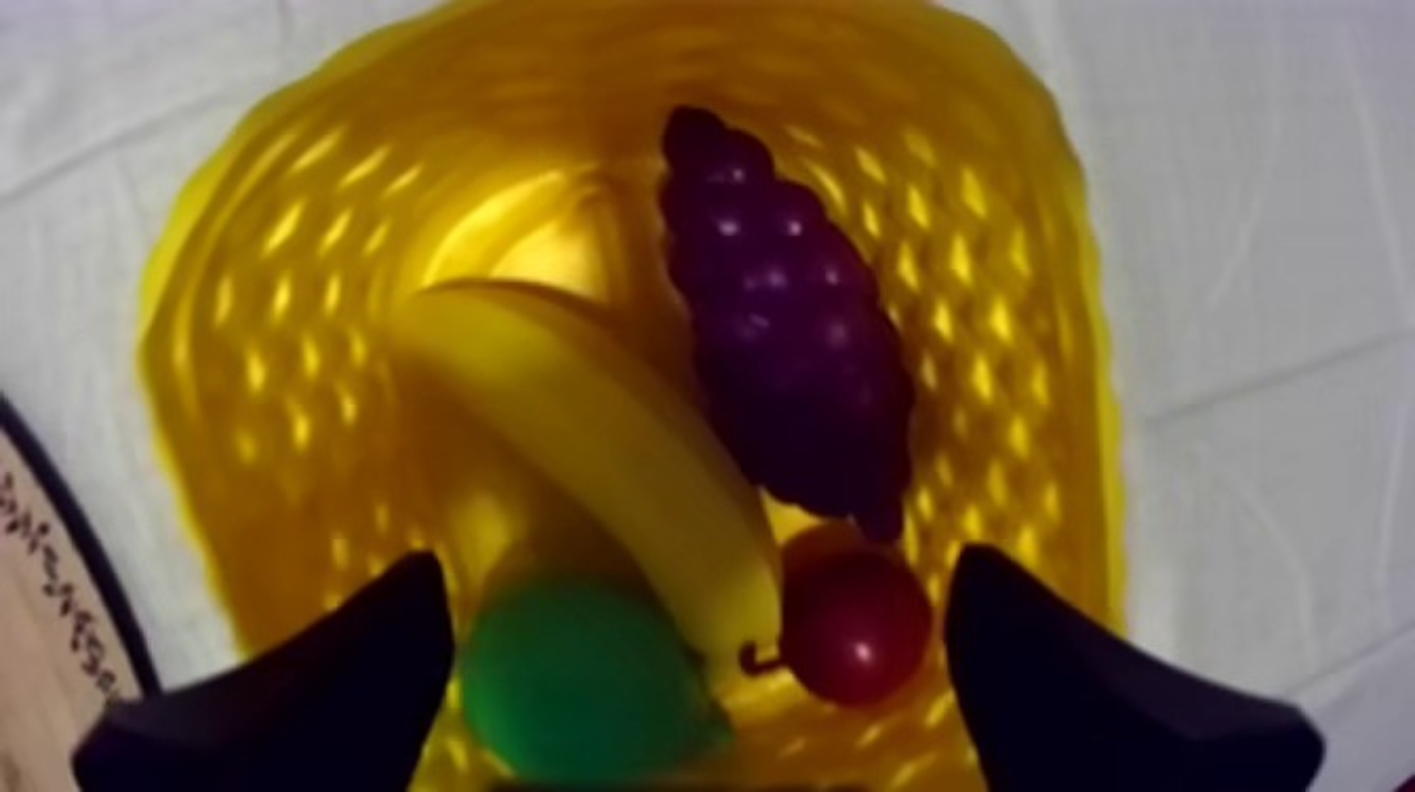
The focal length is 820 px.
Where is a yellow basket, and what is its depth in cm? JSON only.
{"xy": [251, 295], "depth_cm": 14.7}
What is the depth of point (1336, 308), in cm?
26.8
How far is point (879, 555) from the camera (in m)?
0.230
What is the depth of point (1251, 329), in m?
0.264
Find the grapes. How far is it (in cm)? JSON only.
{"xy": [792, 338], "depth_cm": 19.1}
